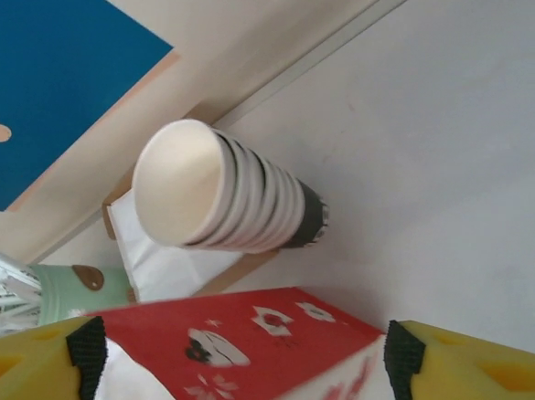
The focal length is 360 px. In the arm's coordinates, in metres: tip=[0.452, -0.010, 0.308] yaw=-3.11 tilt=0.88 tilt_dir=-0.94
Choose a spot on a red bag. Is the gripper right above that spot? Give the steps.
Red bag: pixel (275, 357)
Spot straight below the gripper: (425, 301)
Gap right in the image ≈ -0.062 m
Gap up in the image ≈ -0.029 m
Image right, in the arm's axes = (cos(yaw), sin(yaw)) = (cos(-3.11), sin(-3.11)) = (-1.000, -0.032)
Image up, in the arm's axes = (-sin(yaw), cos(yaw)) = (0.032, -1.000)
Move = gap right × image right + gap up × image up = -0.062 × (-1.000, -0.032) + (-0.029) × (0.032, -1.000) = (0.061, 0.031) m
Goal = tip + move = (0.452, -0.010) + (0.061, 0.031) = (0.513, 0.021) m
Length of the move = √(0.061² + 0.031²) = 0.068 m
Lined up (within 0.02 m)? 0.068 ≥ 0.02, so no
